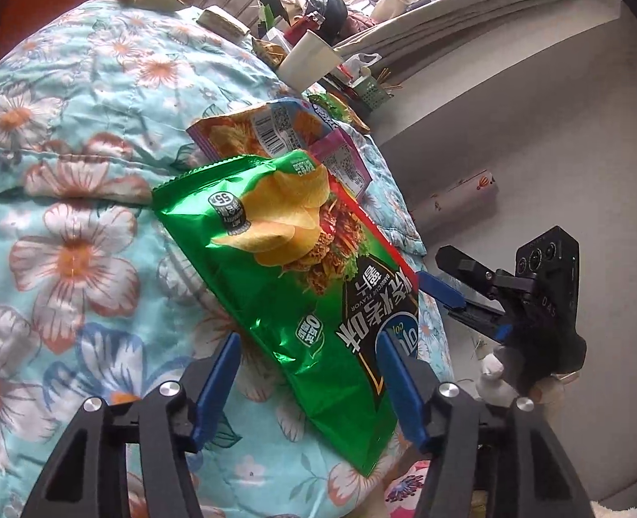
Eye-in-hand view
I want the depth gap: how far behind the surface at 253,168 is the surface at 366,110 (millimeters)?
The gap is 1054 millimeters.
What's the additional depth of the surface at 441,97 compared with the surface at 232,400 (millimeters)?
I'd say 997 millimeters.
Estimate, in the real 3D scene, the distance from the surface at 230,167 to the surface at 441,97. Give it in millimeters.
Looks like 1395 millimeters.
